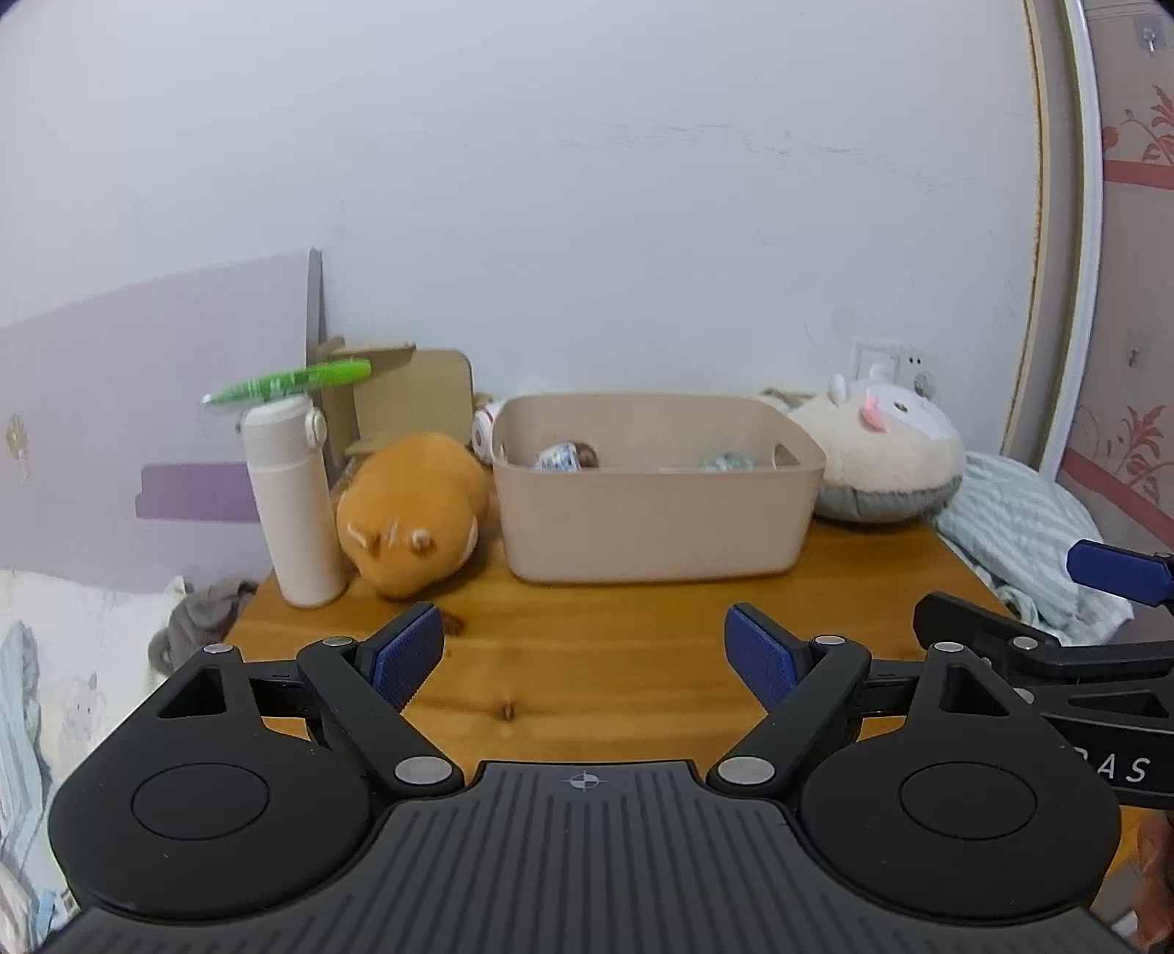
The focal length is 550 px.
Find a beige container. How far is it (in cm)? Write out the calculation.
Location: (652, 505)
Edge pixels: (494, 488), (817, 488)
Size in the image = 817 - 494 = 323 px
Real size: about 26.9 cm
Depth = focal length * real size / size in the image = 550 * 26.9 / 323 = 45.8 cm
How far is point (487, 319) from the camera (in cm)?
71.6
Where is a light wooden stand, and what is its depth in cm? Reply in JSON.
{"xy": [412, 388], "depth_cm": 69.6}
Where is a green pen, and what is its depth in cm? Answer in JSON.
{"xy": [290, 382], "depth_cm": 36.5}
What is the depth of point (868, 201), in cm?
65.2
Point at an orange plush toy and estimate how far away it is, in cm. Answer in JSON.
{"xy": [412, 514], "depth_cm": 41.1}
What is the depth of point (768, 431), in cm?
57.8
